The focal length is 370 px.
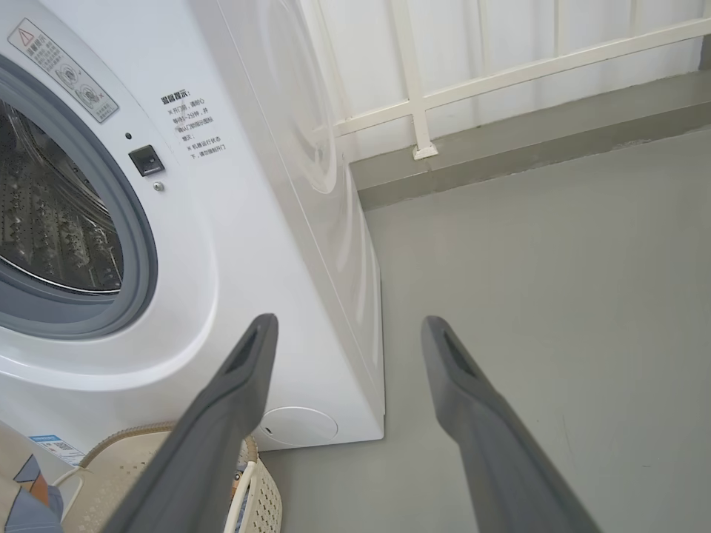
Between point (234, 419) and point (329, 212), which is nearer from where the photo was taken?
point (234, 419)

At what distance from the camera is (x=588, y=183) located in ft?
2.792

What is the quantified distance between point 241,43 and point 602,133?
0.941 m

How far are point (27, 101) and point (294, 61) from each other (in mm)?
265

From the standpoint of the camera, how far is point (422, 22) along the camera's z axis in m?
0.887

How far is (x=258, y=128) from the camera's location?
0.272 meters

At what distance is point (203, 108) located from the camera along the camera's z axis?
24.1cm

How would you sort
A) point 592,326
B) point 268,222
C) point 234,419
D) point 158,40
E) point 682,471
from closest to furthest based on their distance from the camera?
point 234,419, point 158,40, point 268,222, point 682,471, point 592,326

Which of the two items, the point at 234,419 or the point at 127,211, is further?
the point at 127,211

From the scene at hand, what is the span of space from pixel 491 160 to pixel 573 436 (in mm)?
689

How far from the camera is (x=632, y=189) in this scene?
78.7 centimetres

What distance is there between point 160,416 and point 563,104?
1.225 metres

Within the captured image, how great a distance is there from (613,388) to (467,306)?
0.243m

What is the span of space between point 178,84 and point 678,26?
1.125 meters

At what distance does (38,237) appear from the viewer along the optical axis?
0.494m

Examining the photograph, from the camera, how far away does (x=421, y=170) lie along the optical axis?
0.981 m

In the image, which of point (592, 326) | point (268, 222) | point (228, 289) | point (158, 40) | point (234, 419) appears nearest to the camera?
point (234, 419)

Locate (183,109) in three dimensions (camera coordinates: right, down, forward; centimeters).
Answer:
(-11.7, -10.7, 24.1)

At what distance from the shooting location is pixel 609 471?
41.3 centimetres

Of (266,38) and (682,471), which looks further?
(682,471)

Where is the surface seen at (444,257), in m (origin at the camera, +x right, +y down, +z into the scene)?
(0.189, -0.017, 0.788)

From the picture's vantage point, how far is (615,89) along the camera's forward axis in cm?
102.1

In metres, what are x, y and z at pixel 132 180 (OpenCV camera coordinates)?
(-0.185, -0.071, 0.290)
